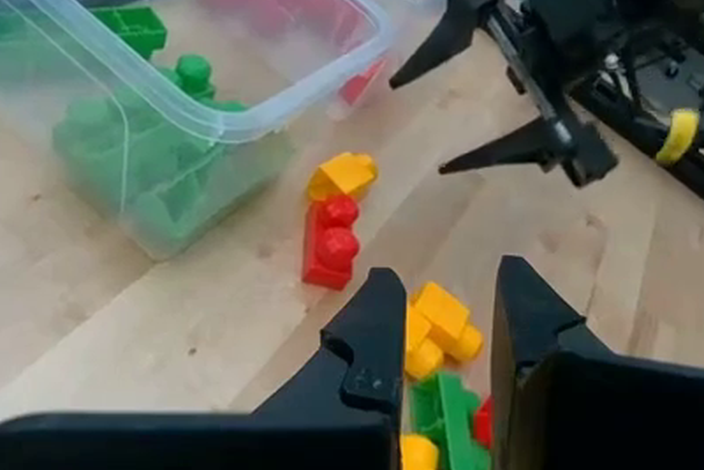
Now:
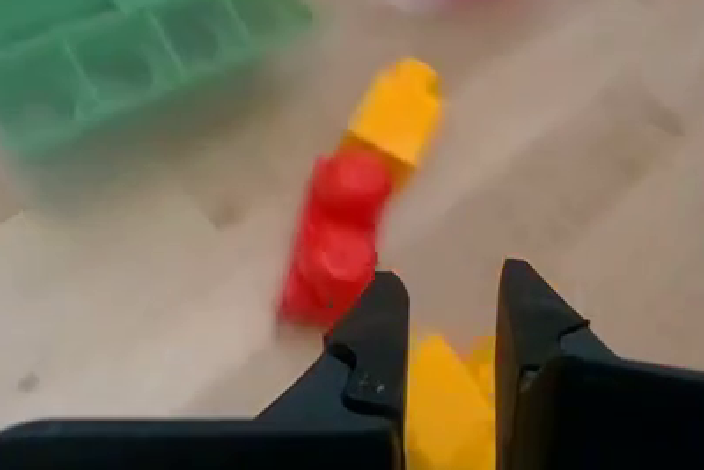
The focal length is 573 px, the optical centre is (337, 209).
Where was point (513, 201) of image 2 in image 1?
[406, 229]
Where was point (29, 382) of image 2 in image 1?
[192, 351]
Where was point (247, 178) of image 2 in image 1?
[268, 233]
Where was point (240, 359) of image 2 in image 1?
[295, 326]
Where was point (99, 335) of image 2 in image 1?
[220, 323]
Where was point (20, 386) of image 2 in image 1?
[189, 353]
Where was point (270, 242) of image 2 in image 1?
[290, 265]
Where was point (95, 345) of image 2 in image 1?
[220, 329]
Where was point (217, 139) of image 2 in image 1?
[246, 213]
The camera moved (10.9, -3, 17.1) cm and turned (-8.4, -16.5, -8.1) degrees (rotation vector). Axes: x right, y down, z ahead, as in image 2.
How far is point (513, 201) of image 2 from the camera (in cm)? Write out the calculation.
Match in image 1: (406, 229)
Lens distortion: small
Corrected for the turn = (406, 229) rotated by (8.4, 16.5, 8.1) degrees = (587, 165)
Disparity in x = 587 - 513 = 74 px
Pixels from centre = 587 - 337 = 250 px
Depth = (focal length × move right - pixels from centre × move ahead) / disparity = (573 × 10.9 - 250 × 17.1) / 74 = (6245.7 - 4275) / 74 = 1970.7 / 74 = 26.6 cm
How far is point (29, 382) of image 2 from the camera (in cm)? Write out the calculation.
Match in image 1: (192, 351)
Lens distortion: small
Corrected for the turn = (192, 351) rotated by (8.4, 16.5, 8.1) degrees = (349, 252)
Disparity in x = 349 - 29 = 320 px
Pixels from centre = 349 - 337 = 12 px
Depth = (focal length × move right - pixels from centre × move ahead) / disparity = (573 × 10.9 - 12 × 17.1) / 320 = (6245.7 - 205.2) / 320 = 6040.5 / 320 = 18.9 cm
